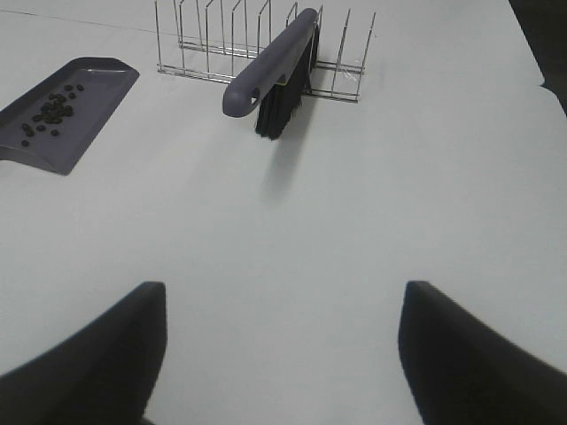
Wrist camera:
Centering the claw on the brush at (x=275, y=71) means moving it 0.0 in to the left and 1.2 in up.
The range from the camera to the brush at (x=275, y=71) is 17.7 in.
